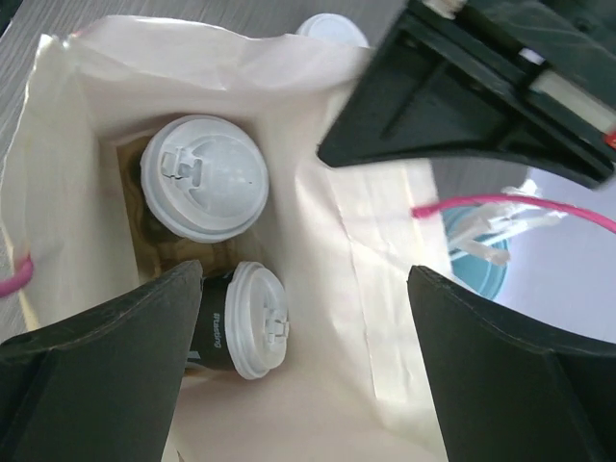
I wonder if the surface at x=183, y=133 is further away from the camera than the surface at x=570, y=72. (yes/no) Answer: yes
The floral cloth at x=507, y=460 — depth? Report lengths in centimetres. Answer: I don't see a floral cloth.
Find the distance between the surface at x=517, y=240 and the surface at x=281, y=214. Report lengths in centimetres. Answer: 57.8 cm
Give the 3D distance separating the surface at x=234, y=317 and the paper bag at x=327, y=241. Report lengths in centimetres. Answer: 8.6 cm
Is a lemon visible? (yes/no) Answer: no
